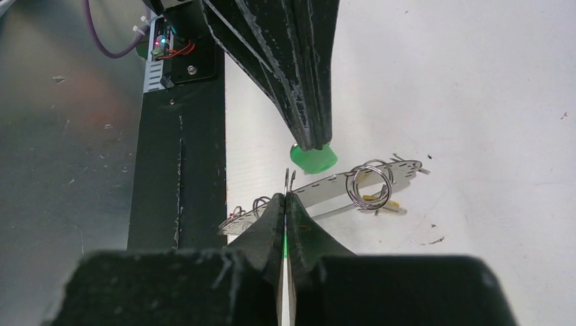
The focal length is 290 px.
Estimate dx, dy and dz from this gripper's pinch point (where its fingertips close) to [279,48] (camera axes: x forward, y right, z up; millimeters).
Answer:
(-46, -2, 59)

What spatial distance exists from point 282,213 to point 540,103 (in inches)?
15.37

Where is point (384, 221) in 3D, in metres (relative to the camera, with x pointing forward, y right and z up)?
(0.325, 0.106, -0.062)

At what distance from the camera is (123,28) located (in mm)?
490

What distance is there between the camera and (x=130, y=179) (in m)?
0.389

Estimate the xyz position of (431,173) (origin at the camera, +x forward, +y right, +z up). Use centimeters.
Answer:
(33.5, 16.4, -0.9)

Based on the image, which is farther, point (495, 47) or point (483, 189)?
point (495, 47)

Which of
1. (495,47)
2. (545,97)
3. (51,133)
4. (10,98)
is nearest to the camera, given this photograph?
(545,97)

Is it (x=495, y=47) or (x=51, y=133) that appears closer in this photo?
(x=495, y=47)

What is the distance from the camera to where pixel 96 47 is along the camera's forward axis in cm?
48.3

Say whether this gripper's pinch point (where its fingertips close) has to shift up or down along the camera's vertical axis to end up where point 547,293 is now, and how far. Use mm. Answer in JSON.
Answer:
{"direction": "down", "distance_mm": 105}

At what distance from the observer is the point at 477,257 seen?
0.300 m

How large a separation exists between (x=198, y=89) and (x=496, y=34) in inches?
16.20

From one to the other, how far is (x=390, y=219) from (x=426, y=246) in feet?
0.148

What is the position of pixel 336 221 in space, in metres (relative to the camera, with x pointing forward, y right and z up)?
(0.332, 0.054, -0.063)

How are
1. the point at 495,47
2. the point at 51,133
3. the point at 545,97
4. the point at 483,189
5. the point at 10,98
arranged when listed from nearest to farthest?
the point at 483,189
the point at 545,97
the point at 495,47
the point at 51,133
the point at 10,98

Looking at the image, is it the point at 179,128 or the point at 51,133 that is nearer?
the point at 179,128

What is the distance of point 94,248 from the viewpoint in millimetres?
364

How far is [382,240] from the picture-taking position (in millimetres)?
318

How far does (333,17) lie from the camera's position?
0.343 ft

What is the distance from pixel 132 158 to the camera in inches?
15.74

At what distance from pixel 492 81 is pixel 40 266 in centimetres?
61.3

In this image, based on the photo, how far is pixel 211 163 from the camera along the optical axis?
15.02 inches

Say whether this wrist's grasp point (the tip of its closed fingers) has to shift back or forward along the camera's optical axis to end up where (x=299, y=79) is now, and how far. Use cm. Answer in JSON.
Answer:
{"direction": "back", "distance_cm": 3.7}

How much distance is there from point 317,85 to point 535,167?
0.334 m

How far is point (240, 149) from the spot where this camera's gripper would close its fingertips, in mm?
243

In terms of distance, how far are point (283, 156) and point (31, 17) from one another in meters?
0.553
